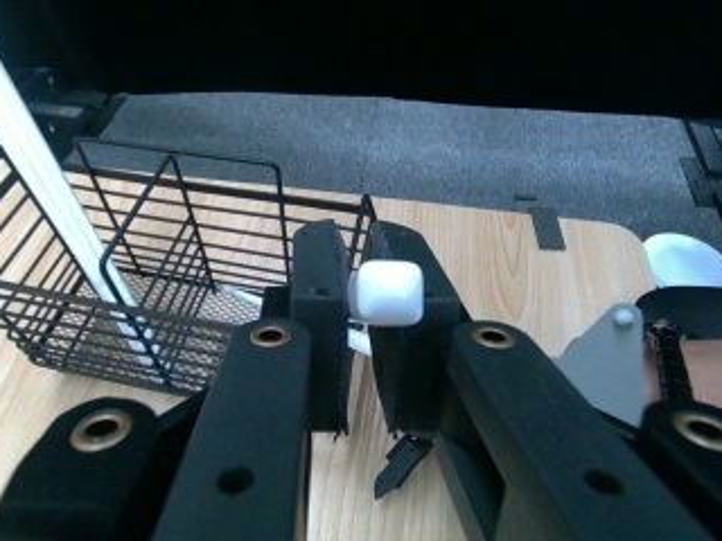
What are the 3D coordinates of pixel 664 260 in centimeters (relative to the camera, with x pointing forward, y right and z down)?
(117.4, 69.2, -2.4)

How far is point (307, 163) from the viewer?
53.26 inches

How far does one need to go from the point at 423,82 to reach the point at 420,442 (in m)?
1.043

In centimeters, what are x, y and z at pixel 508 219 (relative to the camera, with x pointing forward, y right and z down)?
(42.1, 12.3, -4.3)

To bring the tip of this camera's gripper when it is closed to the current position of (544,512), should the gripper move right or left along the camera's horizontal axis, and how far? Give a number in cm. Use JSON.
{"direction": "right", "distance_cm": 1.8}

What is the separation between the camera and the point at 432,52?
1.076 m

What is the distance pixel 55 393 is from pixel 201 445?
32.6 cm

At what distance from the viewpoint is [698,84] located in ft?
3.763

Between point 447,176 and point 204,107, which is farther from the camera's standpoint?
point 204,107

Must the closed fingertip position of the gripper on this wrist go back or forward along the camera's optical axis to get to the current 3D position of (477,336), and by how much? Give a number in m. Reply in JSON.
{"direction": "back", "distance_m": 0.033}

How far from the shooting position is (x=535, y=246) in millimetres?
403

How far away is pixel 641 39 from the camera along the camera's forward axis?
3.443 ft

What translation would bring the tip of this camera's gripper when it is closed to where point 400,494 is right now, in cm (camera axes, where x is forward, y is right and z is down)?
(17.7, 2.2, 12.9)

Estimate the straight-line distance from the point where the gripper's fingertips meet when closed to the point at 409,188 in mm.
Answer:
1221

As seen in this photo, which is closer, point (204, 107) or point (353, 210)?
point (353, 210)

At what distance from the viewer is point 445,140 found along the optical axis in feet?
4.667

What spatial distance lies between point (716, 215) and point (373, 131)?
2.967 feet

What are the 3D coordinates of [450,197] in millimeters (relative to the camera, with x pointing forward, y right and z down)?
(1289, 227, -190)

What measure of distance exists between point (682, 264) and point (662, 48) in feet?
1.553

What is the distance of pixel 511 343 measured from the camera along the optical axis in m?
0.077

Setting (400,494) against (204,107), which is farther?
(204,107)

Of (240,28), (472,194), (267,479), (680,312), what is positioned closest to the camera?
(267,479)

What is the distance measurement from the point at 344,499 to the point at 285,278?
0.525 ft

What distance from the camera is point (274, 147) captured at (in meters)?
1.389

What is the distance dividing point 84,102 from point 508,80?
4.195ft

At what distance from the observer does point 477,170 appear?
1354mm

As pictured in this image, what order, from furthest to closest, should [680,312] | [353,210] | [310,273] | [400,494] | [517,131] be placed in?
[517,131], [680,312], [400,494], [353,210], [310,273]
